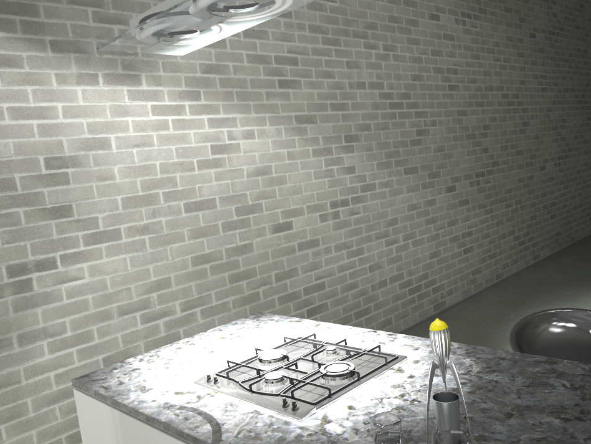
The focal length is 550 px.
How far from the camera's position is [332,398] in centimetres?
154

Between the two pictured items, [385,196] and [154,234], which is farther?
[385,196]

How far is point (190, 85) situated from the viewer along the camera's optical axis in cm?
356

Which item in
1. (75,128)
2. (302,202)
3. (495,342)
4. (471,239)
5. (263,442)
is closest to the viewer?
(263,442)

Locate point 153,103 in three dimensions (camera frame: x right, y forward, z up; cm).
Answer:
(-86, 337, 72)

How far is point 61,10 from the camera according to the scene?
2.99 metres

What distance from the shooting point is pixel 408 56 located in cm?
526

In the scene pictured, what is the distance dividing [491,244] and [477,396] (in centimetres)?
525

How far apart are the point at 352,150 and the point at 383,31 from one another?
1.21m

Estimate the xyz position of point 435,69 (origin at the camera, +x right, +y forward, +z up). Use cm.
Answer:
(142, 559, 154)

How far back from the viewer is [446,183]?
5.72 meters

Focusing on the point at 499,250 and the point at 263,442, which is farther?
the point at 499,250

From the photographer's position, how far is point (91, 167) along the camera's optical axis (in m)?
3.10

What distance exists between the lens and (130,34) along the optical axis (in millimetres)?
1478

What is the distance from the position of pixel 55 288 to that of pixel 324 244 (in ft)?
6.89

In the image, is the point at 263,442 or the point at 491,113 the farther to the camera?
the point at 491,113

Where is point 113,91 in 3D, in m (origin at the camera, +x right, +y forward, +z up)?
(-1.04, 3.19, 0.75)

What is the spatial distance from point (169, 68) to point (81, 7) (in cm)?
60

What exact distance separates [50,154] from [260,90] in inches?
62.0

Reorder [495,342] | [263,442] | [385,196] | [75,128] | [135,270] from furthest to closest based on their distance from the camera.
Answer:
1. [385,196]
2. [495,342]
3. [135,270]
4. [75,128]
5. [263,442]

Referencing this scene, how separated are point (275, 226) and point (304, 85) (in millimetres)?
1129

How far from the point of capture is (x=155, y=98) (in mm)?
3378

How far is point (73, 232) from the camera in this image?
302 centimetres
